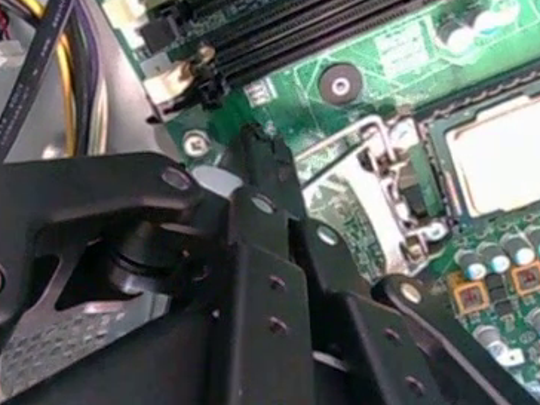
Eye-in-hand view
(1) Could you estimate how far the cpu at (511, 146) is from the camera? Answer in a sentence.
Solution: The estimated depth of the cpu at (511, 146) from the camera is 17.2 cm.
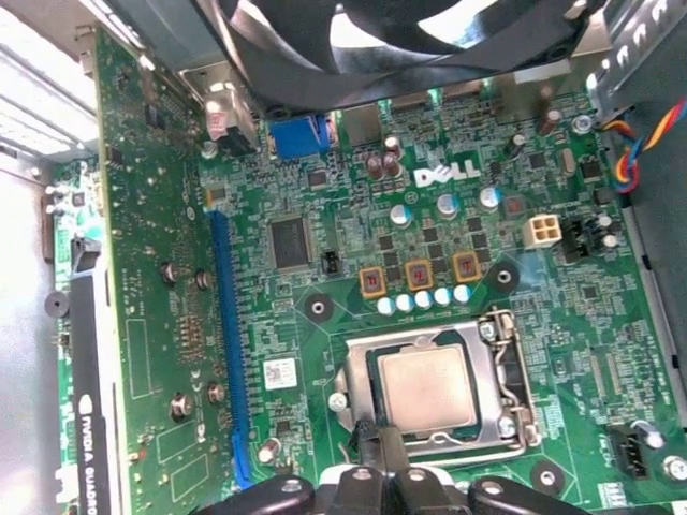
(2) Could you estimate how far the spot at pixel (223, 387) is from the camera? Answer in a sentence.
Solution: The estimated depth of the spot at pixel (223, 387) from the camera is 16.3 cm.
